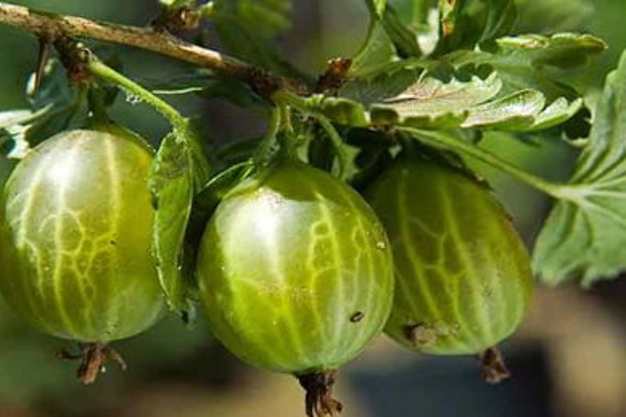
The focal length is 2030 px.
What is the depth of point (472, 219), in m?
0.21
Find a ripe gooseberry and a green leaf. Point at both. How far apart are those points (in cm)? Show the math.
Ripe gooseberry: pixel (296, 274), depth: about 19.3 cm
Green leaf: pixel (443, 100), depth: about 19.8 cm
Offset in the image plane: about 2.2 cm
Depth offset = 19.8 - 19.3 = 0.5 cm
Distance = sqrt(offset in the image plane^2 + depth offset^2) = sqrt(2.2^2 + 0.5^2) = 2.3 cm
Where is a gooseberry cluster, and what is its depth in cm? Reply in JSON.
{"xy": [263, 258], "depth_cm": 19.3}
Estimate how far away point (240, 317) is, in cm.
19.4
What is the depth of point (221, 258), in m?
0.20
